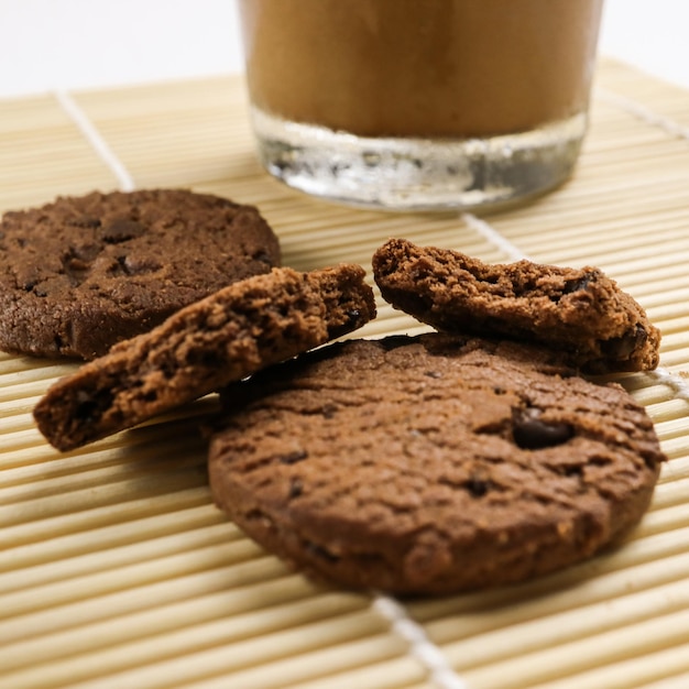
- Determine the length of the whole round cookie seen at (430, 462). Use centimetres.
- Roughly 5.8 cm at its longest.
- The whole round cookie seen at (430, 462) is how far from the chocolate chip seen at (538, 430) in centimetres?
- I'd say 1.7 cm.
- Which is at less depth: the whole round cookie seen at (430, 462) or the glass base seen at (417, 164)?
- The whole round cookie, by the look of it.
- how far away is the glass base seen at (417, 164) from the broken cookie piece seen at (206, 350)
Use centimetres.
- Roughly 10.0 cm.
